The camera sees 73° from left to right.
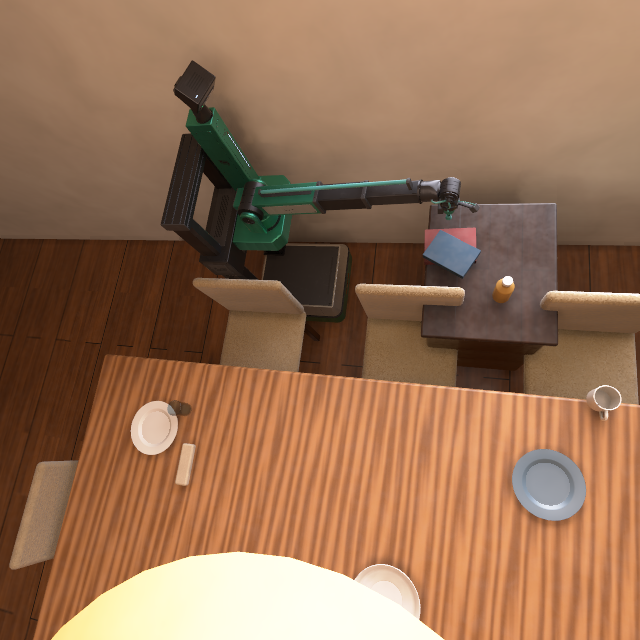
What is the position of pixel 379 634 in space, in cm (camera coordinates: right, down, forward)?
(6.2, 32.6, 45.1)

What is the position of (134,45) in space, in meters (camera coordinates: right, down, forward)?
(-0.673, -0.996, 1.575)

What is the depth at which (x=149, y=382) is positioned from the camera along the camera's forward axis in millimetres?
2155

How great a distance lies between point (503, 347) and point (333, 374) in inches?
42.77

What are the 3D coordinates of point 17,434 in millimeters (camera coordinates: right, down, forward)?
(-2207, 835, 3167)

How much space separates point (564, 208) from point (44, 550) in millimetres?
3053

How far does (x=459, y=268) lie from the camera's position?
1854 millimetres

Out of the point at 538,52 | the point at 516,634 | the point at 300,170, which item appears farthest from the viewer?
the point at 300,170

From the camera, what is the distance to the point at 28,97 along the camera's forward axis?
192.5 cm

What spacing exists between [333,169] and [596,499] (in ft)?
5.848

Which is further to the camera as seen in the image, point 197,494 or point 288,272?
point 288,272

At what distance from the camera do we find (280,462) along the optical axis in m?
1.891

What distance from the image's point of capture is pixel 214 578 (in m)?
0.510

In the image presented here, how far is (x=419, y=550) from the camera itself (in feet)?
5.482

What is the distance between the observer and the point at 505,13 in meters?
1.288

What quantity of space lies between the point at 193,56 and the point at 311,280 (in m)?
1.355

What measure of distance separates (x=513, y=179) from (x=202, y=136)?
4.657ft

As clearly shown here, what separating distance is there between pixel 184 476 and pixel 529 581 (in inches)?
56.48

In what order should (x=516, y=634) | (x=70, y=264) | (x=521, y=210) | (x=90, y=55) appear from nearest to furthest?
1. (x=516, y=634)
2. (x=90, y=55)
3. (x=521, y=210)
4. (x=70, y=264)

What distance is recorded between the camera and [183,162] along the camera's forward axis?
1784 millimetres

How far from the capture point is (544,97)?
1.567 m

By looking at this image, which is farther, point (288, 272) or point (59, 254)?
point (59, 254)

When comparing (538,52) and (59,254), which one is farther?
(59,254)
